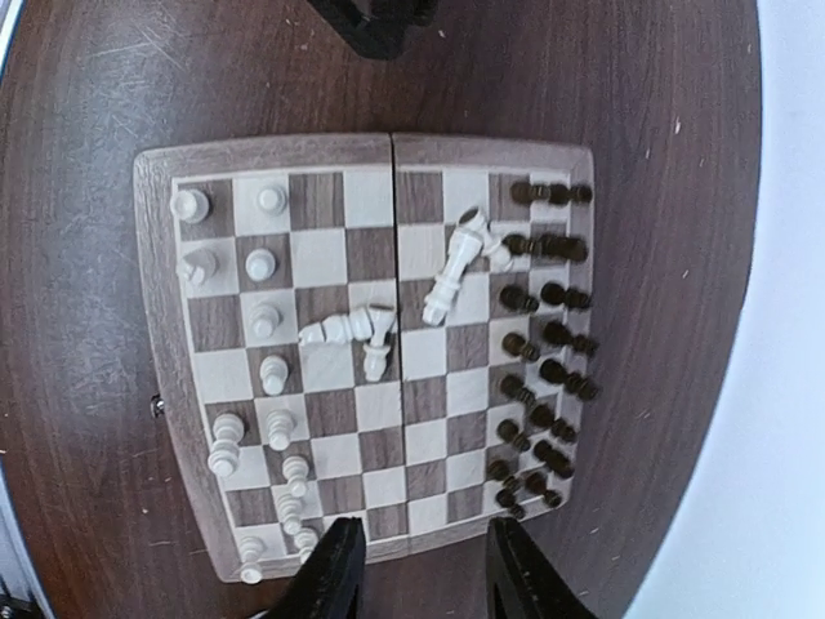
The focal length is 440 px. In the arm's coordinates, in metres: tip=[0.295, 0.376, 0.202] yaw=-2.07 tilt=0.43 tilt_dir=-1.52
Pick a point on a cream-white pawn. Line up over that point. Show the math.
Cream-white pawn: at (227, 428)
Spot straight below the gripper: (319, 353)
Error right in the picture: about -0.057 m
Error up in the picture: about -0.035 m
Picture right, in the arm's axes = (cos(yaw), sin(yaw)) = (cos(-2.07), sin(-2.07)) = (-0.479, -0.878)
Picture up, in the arm's axes = (-sin(yaw), cos(yaw)) = (0.878, -0.479)
Move = error right * picture right + error up * picture up = -0.057 * (-0.479, -0.878) + (-0.035) * (0.878, -0.479) = (-0.003, 0.067) m
Goal = tip + move = (0.295, 0.376) + (-0.003, 0.067) = (0.292, 0.443) m
Distance to move = sqrt((-0.003)^2 + 0.067^2) = 0.067 m
Lined up before moving (within 0.02 m)? 0.067 >= 0.02, so no
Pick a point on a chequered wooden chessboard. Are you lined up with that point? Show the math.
Chequered wooden chessboard: at (396, 450)
Spot straight below the gripper: (319, 353)
Error right in the picture: about 0.043 m
Error up in the picture: about -0.071 m
Picture right, in the arm's axes = (cos(yaw), sin(yaw)) = (cos(-2.07), sin(-2.07)) = (-0.479, -0.878)
Picture up, in the arm's axes = (-sin(yaw), cos(yaw)) = (0.878, -0.479)
Move = error right * picture right + error up * picture up = 0.043 * (-0.479, -0.878) + (-0.071) * (0.878, -0.479) = (-0.083, -0.004) m
Goal = tip + move = (0.295, 0.376) + (-0.083, -0.004) = (0.212, 0.372) m
Distance to move = sqrt((-0.083)^2 + (-0.004)^2) = 0.083 m
Lined up (within 0.02 m)? 0.083 >= 0.02, so no
